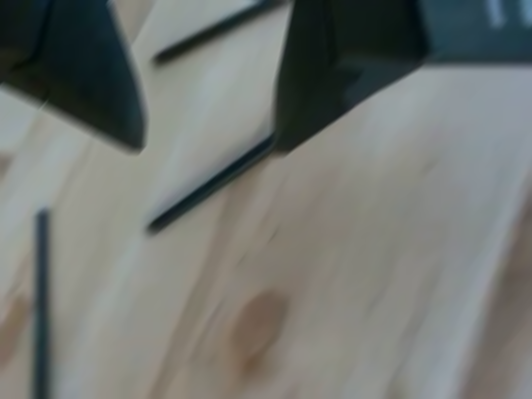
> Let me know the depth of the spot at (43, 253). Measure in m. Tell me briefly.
The spot at (43, 253) sits 0.162 m from the camera.
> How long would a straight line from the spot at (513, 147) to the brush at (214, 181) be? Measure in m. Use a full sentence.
Taking depth into account, the spot at (513, 147) and the brush at (214, 181) are 0.111 m apart.
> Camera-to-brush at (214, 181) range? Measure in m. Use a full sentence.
The brush at (214, 181) appears at a camera distance of 0.152 m.
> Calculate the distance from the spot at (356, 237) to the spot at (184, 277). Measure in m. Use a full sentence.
Taking depth into account, the spot at (356, 237) and the spot at (184, 277) are 0.070 m apart.
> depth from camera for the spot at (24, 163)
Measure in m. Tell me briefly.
The depth of the spot at (24, 163) is 0.178 m.
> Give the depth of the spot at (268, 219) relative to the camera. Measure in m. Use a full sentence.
From where the picture was taken, the spot at (268, 219) is about 0.144 m away.
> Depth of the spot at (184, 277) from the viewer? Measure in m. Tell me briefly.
The spot at (184, 277) sits 0.146 m from the camera.
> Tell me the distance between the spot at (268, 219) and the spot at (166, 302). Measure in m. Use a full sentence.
From the spot at (268, 219) to the spot at (166, 302) it is 0.054 m.
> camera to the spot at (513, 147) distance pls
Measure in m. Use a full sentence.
In camera coordinates, the spot at (513, 147) has a depth of 0.133 m.
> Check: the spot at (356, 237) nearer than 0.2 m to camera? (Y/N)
Y
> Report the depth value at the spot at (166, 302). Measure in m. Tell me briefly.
The spot at (166, 302) is at a depth of 0.145 m.
